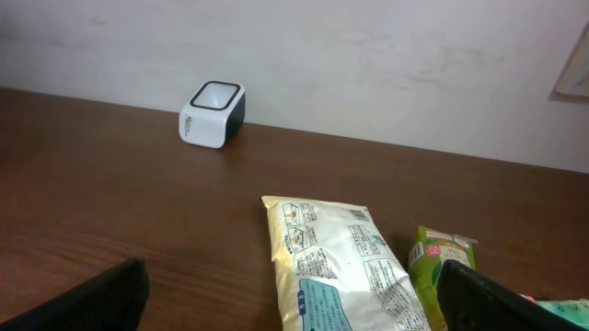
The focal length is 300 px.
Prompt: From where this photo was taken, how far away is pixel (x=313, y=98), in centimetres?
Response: 60.0 centimetres.

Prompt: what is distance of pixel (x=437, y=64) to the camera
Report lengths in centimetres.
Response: 52.6 centimetres.

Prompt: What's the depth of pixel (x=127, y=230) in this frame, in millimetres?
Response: 342 millimetres.

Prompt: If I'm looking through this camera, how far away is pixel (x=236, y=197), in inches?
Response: 16.3 inches.

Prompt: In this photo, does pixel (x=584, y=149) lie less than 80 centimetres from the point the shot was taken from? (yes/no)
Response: Yes.

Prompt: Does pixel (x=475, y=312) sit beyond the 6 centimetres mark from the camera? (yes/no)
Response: Yes.

